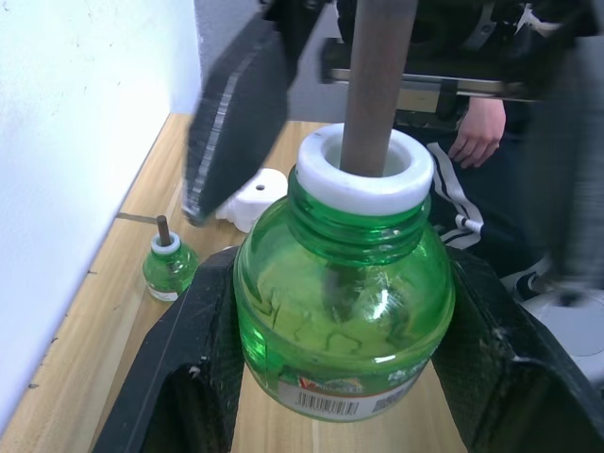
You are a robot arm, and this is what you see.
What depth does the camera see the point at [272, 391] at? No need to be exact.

about 0.07 m

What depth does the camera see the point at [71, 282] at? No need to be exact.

about 0.31 m

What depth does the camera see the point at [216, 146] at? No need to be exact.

about 0.07 m

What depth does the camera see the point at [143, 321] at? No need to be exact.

about 0.28 m

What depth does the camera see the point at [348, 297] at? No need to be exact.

about 0.06 m

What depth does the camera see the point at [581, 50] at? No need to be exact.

about 0.08 m

